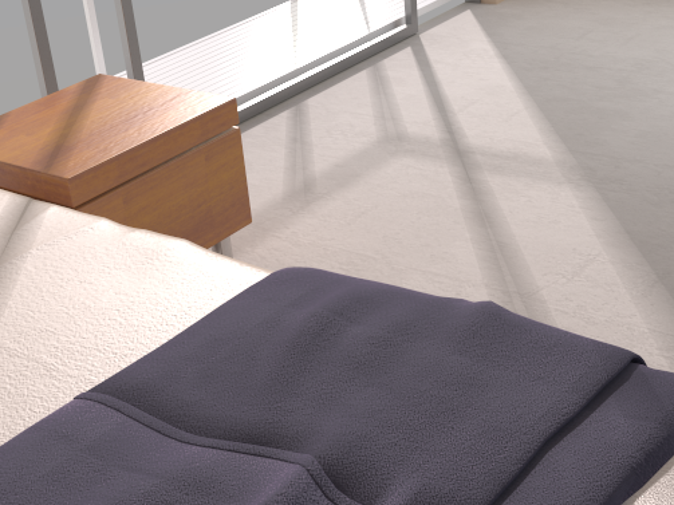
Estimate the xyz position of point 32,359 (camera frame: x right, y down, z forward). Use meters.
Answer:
(-0.54, 0.19, 2.10)

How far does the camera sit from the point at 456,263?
353cm

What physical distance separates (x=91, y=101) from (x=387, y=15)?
2570 mm

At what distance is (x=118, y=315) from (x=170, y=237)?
34cm

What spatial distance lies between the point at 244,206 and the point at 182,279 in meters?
1.11

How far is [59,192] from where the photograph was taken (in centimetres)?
291

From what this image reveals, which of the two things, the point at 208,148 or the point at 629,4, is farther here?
the point at 629,4

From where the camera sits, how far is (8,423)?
1924mm

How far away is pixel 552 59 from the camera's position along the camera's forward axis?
5.11 metres

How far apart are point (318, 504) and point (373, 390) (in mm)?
298

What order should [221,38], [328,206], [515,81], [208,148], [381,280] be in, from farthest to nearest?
[221,38] > [515,81] > [328,206] > [381,280] > [208,148]

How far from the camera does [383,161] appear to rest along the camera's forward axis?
4273mm

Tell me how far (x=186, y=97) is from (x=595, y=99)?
6.31ft

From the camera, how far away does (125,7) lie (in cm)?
417

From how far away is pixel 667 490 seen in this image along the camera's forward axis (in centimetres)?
165

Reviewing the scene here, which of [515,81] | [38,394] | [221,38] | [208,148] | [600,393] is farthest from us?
[221,38]

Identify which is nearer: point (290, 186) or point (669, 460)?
point (669, 460)

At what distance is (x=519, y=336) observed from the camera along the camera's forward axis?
1.98 m

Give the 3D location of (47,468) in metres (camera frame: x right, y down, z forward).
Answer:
(-0.44, 0.33, 1.77)

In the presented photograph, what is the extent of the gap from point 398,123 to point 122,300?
8.13 feet

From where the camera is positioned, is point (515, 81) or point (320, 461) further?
point (515, 81)

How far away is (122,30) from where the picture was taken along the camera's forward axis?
13.8 ft

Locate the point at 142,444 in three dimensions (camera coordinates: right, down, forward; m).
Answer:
(-0.30, 0.29, 1.80)
